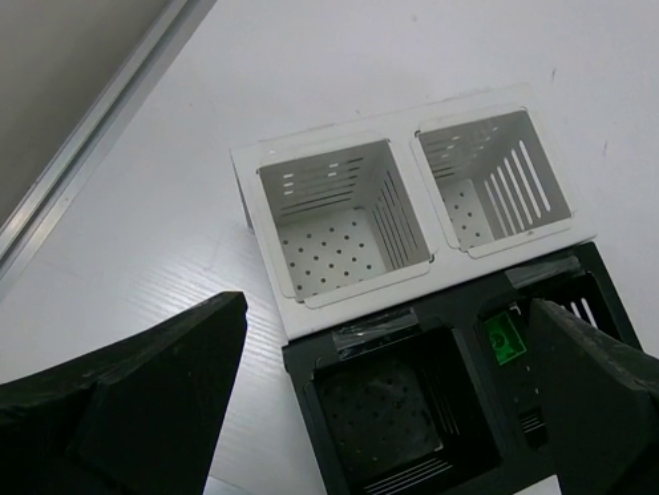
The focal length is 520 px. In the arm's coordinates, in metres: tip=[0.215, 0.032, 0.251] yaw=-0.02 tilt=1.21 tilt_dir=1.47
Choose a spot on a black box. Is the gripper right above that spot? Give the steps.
Black box: pixel (469, 391)
Going straight down, the gripper lands at: (341, 353)
Error right in the picture ≈ 0.069 m
Error up in the picture ≈ -0.017 m
Picture right, in the arm's axes = (cos(yaw), sin(yaw)) = (cos(-0.02), sin(-0.02)) = (1.000, -0.020)
Picture up, in the arm's axes = (-sin(yaw), cos(yaw)) = (0.020, 1.000)
Move = error right * picture right + error up * picture up = 0.069 * (1.000, -0.020) + (-0.017) * (0.020, 1.000) = (0.069, -0.018) m
New position = tip + move = (0.215, 0.032) + (0.069, -0.018) = (0.284, 0.014) m
Length of the move = sqrt(0.069^2 + (-0.018)^2) = 0.071 m
Lined up (within 0.02 m)? 0.071 >= 0.02, so no
